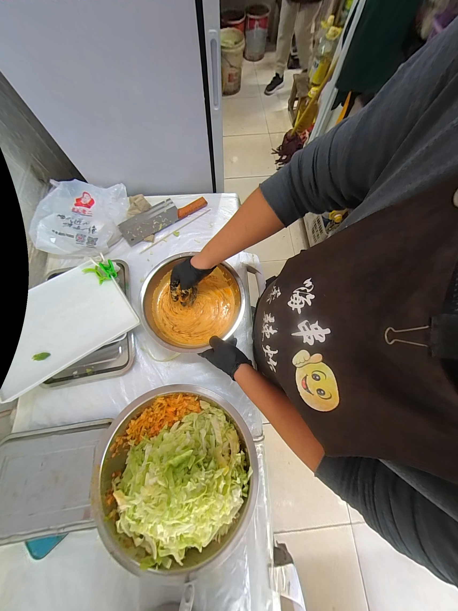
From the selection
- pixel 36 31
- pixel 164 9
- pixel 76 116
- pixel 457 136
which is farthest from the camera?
pixel 76 116

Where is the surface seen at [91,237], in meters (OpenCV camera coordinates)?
(-0.461, -0.227, 0.649)

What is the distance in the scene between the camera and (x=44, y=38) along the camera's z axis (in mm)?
428

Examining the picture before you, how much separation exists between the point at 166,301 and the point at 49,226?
50.1 centimetres

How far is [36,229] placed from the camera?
0.660 metres

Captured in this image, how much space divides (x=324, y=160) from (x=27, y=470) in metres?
0.912

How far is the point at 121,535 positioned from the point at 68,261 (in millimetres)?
778

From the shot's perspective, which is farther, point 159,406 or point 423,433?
point 159,406

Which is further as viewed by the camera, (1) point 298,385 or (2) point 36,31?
(2) point 36,31

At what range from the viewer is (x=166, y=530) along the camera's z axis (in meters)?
0.358

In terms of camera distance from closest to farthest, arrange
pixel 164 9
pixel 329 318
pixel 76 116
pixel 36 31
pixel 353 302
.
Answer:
pixel 353 302, pixel 329 318, pixel 164 9, pixel 36 31, pixel 76 116

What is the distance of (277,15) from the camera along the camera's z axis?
5.399 ft

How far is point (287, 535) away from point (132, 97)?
224.4 cm

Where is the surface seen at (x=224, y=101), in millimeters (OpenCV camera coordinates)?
(-41, -2013, 1913)

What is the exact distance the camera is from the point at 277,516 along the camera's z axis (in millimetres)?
1270

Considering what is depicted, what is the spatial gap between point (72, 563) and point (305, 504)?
1.457m

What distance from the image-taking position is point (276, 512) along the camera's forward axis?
1.285 meters

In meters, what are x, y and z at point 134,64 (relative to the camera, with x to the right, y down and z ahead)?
(-0.231, -0.590, 0.476)

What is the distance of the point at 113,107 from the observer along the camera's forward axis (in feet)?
1.853

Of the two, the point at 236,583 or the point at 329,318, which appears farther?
the point at 236,583

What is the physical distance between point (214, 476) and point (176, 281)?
441mm

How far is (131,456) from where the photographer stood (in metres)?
0.458

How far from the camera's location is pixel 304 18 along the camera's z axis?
1397mm
